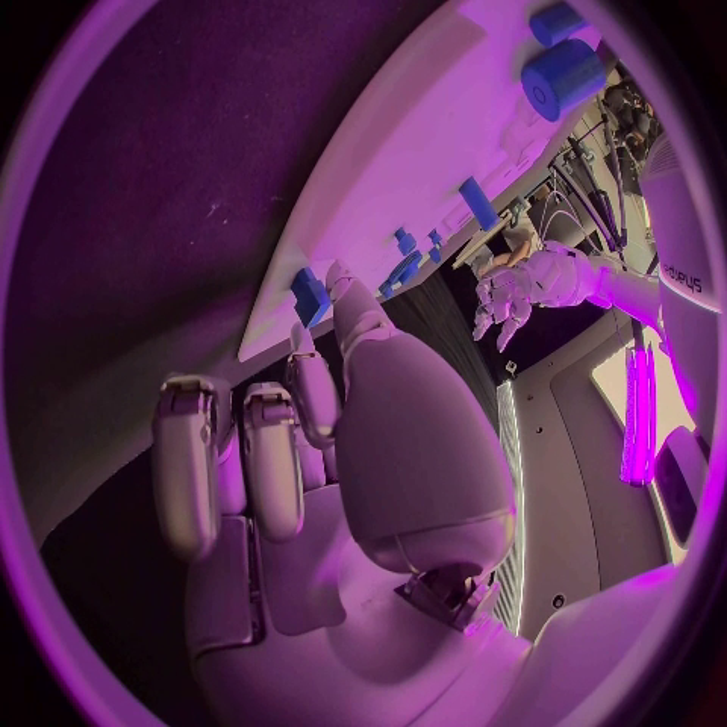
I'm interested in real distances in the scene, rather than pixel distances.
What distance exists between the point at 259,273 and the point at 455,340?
2228 mm

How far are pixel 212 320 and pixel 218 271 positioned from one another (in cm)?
3.4

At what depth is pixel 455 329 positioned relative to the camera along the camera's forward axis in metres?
2.18

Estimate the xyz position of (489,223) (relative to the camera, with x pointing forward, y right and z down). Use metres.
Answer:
(0.126, 0.103, -0.088)

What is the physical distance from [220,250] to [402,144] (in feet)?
0.26

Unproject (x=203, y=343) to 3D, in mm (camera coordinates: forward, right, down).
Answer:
(110, -100, -11)

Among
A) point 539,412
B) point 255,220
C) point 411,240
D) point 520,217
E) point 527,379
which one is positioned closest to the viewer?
point 255,220

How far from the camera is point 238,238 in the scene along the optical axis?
73 millimetres

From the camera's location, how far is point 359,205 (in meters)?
0.08

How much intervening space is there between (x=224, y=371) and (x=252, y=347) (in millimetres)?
39

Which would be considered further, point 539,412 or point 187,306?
point 539,412

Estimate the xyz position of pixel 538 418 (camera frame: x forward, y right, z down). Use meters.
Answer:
(1.726, 2.018, 0.496)

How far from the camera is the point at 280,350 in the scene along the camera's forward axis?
24.6cm

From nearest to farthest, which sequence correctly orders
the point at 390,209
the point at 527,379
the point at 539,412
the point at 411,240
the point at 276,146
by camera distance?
the point at 276,146 < the point at 390,209 < the point at 411,240 < the point at 539,412 < the point at 527,379

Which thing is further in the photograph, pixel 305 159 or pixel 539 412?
pixel 539 412

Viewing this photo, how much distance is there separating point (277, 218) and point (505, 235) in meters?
2.13

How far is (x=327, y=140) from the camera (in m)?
0.06

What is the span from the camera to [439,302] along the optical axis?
7.004 ft

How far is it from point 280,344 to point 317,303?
131 millimetres

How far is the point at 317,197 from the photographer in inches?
2.88

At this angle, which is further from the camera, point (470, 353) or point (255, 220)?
point (470, 353)

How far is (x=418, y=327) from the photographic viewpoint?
59.79 inches

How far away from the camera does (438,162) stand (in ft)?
0.27
